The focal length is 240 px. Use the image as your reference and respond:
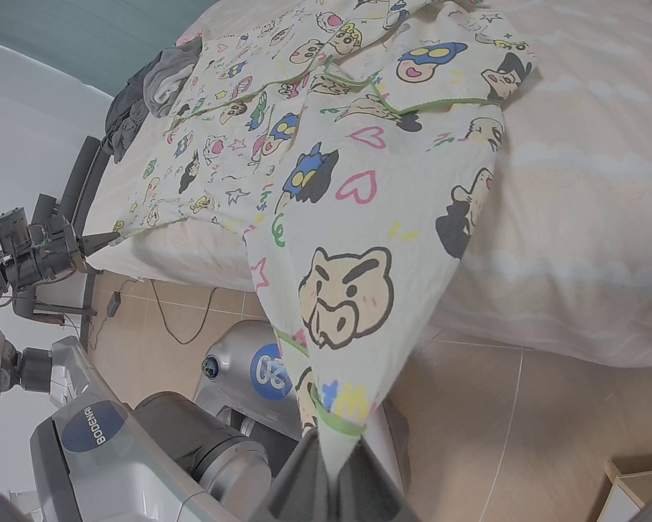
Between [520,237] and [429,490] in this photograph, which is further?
[429,490]

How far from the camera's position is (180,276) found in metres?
0.45

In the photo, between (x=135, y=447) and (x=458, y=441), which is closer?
(x=135, y=447)

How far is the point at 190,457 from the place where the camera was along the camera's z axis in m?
0.18

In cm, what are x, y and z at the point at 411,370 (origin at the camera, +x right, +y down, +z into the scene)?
(19.8, 24.3, 50.2)

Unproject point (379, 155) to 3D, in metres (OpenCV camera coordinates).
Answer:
(0.026, -0.054, 0.119)

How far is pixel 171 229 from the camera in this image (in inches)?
12.85

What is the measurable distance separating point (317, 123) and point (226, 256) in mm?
180

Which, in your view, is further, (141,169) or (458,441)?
(141,169)

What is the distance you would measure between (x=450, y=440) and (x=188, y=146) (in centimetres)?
73.8

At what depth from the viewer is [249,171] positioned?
218 millimetres

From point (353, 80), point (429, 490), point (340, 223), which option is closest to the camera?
point (340, 223)

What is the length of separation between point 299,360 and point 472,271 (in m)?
0.13

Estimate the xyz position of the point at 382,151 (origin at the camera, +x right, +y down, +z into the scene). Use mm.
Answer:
(29, -56, 121)

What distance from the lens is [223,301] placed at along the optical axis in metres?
0.88

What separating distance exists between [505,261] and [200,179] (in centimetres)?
31.5

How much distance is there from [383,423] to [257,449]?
0.628 feet

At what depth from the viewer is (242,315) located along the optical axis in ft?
2.67

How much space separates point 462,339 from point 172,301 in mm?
1194

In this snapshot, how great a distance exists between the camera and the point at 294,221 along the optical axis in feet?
0.42

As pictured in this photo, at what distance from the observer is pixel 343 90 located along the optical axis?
194mm

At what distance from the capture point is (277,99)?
0.25 metres

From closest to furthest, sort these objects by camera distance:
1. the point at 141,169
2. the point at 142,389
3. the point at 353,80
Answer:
the point at 353,80
the point at 141,169
the point at 142,389
